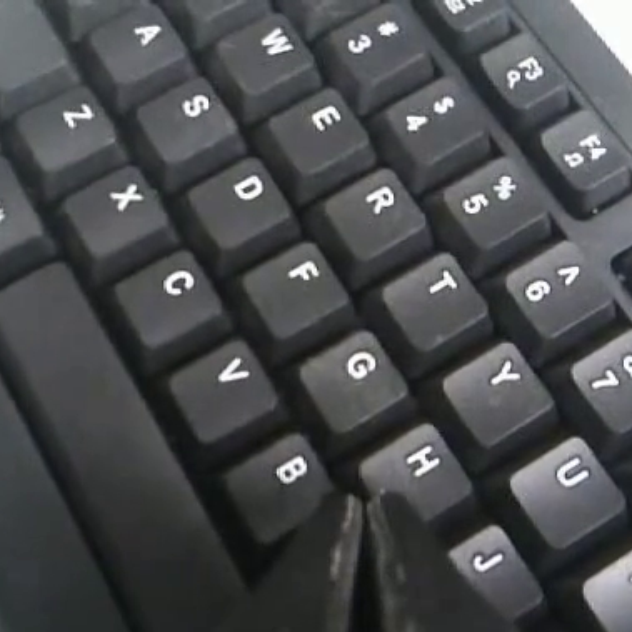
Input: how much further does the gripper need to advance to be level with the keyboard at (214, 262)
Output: 36 mm
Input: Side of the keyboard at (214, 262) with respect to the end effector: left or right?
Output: left
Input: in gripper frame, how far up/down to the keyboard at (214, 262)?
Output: up: 42 mm
